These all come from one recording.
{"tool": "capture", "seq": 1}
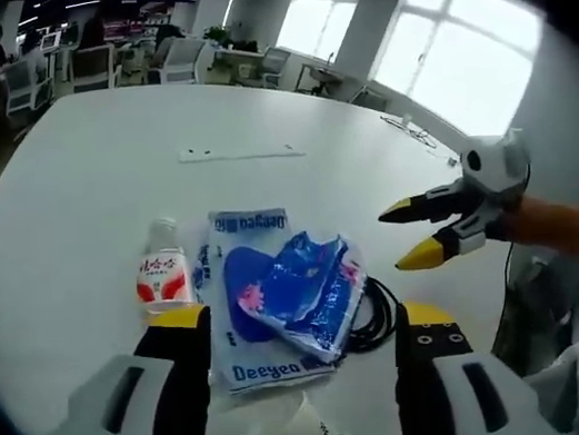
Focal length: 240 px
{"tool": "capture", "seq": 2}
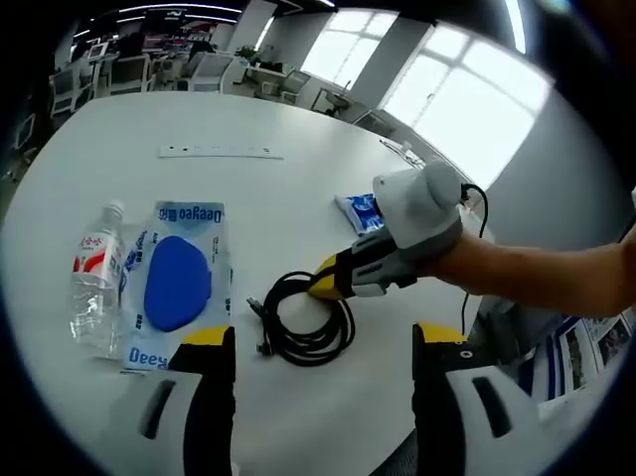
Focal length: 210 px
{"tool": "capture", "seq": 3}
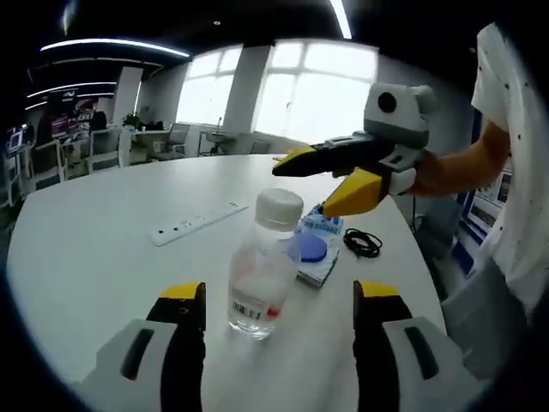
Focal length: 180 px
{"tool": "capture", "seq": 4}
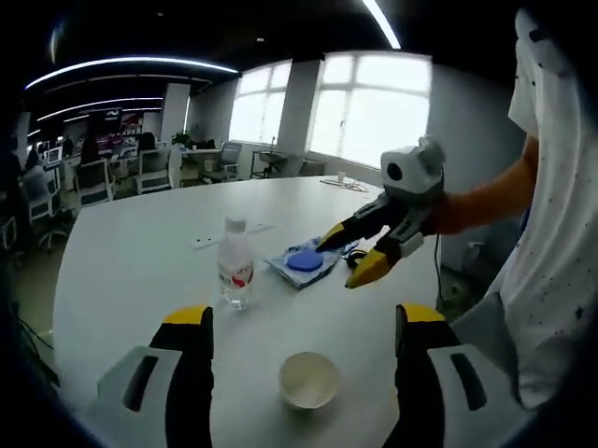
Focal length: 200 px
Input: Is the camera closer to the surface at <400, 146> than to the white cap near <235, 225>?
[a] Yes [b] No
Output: b
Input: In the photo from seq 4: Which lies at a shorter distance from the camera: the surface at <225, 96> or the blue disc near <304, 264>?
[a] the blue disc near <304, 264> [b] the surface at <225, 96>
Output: a
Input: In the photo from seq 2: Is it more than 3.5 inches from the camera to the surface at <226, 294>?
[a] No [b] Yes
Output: b
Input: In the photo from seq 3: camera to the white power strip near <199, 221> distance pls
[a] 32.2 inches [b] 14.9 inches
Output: b
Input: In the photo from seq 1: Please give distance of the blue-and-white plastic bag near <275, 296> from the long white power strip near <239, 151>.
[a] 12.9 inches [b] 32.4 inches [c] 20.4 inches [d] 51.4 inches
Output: a
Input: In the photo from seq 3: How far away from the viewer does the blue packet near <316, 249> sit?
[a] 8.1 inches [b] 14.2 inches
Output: b
